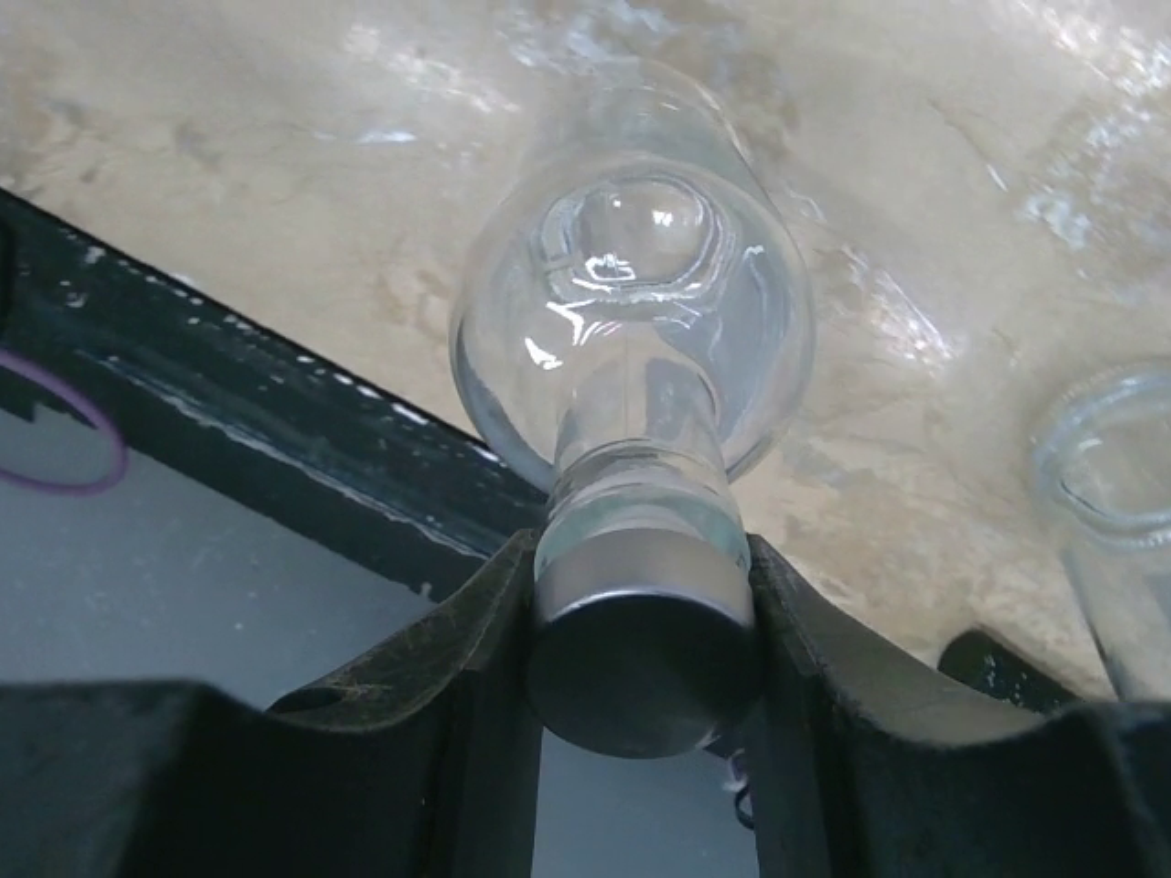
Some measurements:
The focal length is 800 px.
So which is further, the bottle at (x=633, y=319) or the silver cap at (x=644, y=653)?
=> bottle
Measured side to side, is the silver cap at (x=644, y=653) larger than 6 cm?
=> Nope
